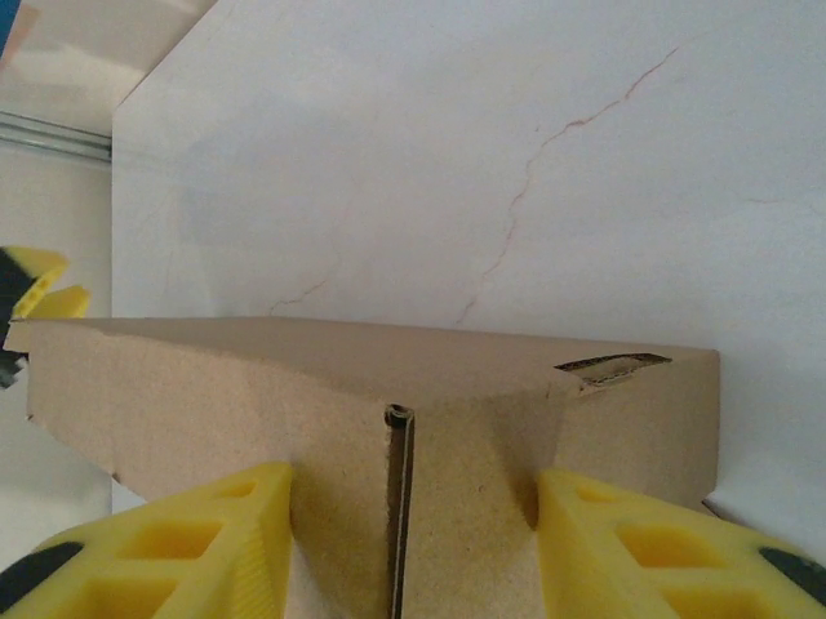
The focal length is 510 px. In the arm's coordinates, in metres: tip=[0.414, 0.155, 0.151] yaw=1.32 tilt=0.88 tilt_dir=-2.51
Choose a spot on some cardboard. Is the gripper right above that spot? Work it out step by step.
Cardboard: at (176, 405)
Spot straight below the gripper: (417, 490)
Gap right in the picture ≈ -0.072 m
Gap up in the picture ≈ 0.010 m
Picture right, in the arm's axes = (cos(yaw), sin(yaw)) = (cos(1.32), sin(1.32)) = (0.248, 0.969)
Picture up, in the arm's axes = (-sin(yaw), cos(yaw)) = (-0.969, 0.248)
Move = gap right * picture right + gap up * picture up = -0.072 * (0.248, 0.969) + 0.010 * (-0.969, 0.248) = (-0.028, -0.067) m
New position = tip + move = (0.414, 0.155) + (-0.028, -0.067) = (0.386, 0.088) m
Length of the move = sqrt((-0.028)^2 + (-0.067)^2) = 0.073 m
Lined up (within 0.02 m)? 0.073 >= 0.02, so no
